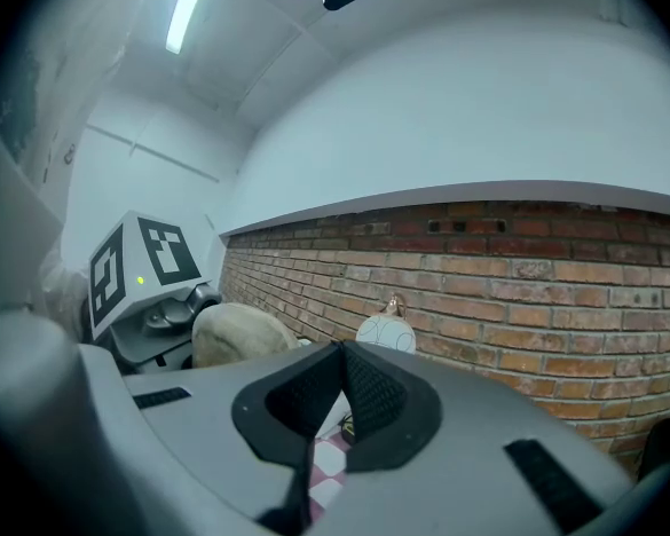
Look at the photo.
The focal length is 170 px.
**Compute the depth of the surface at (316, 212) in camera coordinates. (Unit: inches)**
Estimated at 29.3 in.

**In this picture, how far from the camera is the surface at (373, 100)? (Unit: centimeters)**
It's 58.6 cm away.

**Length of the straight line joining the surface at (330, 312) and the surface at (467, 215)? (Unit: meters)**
roughly 0.600 m

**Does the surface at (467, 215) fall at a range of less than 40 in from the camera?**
Yes

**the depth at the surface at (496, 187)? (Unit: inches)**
Approximately 11.1 in.

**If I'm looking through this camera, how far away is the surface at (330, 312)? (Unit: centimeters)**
69.8 cm.

